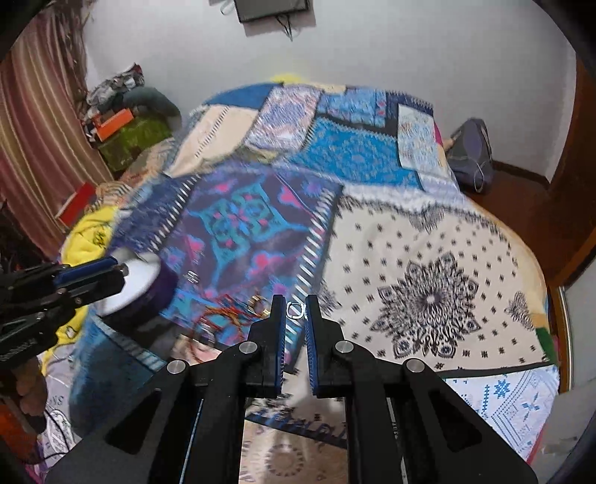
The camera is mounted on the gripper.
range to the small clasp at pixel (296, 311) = 8.3 inches
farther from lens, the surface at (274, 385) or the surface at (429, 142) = the surface at (429, 142)
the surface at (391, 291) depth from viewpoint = 7.7 inches
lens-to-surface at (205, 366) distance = 2.7 inches
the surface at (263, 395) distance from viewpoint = 2.6 inches
